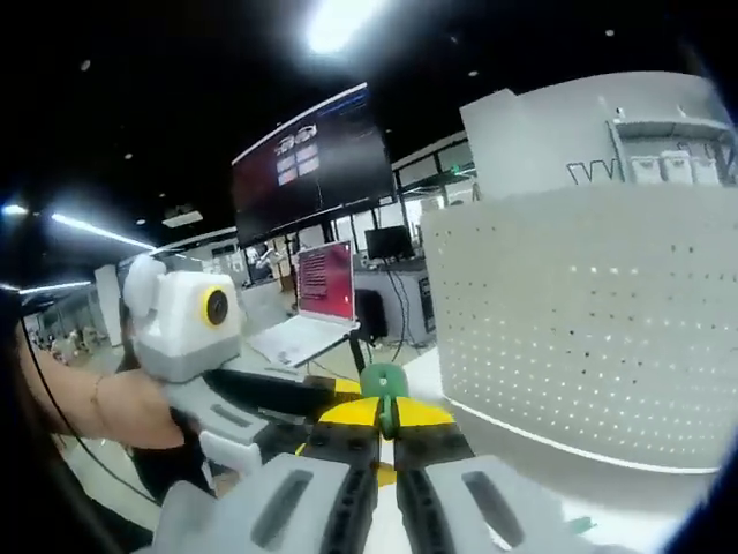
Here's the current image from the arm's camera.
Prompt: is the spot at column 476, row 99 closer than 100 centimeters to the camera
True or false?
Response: false

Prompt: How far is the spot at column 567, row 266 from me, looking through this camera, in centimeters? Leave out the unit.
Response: 21.8

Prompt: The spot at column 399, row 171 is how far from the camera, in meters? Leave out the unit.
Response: 4.557

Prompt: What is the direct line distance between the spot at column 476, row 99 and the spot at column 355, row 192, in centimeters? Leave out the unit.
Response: 288.6

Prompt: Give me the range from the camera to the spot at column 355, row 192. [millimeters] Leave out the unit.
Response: 563

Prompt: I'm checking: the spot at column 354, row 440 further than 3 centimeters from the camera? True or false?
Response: true

